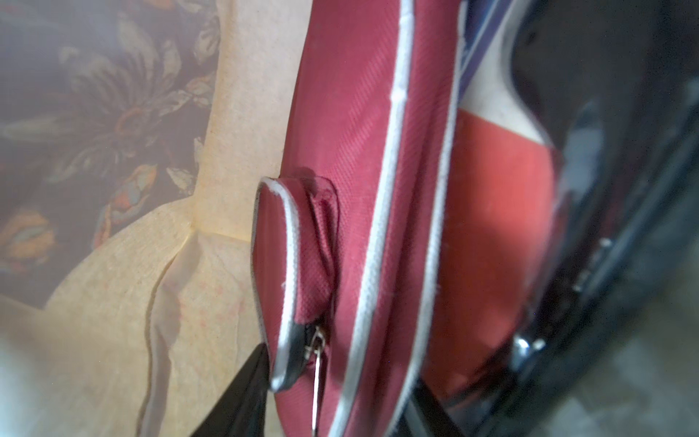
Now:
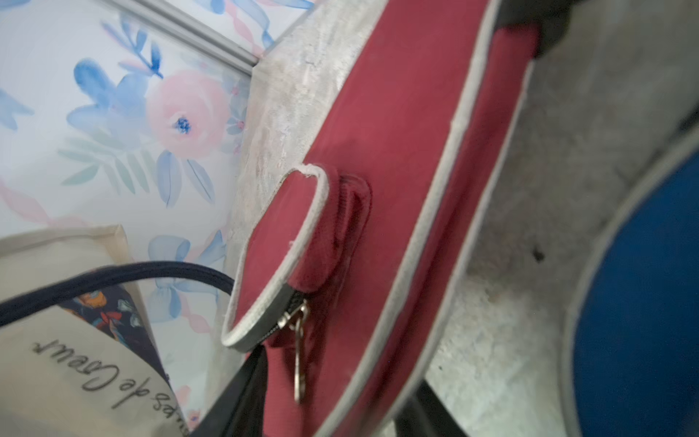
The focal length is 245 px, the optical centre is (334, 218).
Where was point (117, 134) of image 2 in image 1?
out of view
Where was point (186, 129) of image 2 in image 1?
out of view
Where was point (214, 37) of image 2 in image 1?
out of view
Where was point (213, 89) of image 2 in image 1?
out of view
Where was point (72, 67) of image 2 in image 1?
out of view
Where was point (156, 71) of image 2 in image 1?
out of view
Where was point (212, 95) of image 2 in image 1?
out of view
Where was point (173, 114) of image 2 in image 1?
out of view
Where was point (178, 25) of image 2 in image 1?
out of view
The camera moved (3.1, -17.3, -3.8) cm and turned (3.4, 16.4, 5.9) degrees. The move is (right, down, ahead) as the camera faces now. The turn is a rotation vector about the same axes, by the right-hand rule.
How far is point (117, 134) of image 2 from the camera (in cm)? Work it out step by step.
Match in image 1: out of view, so can't triangulate
Depth: about 36.4 cm
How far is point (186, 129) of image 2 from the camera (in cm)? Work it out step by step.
Match in image 1: out of view, so can't triangulate
Depth: about 41.9 cm
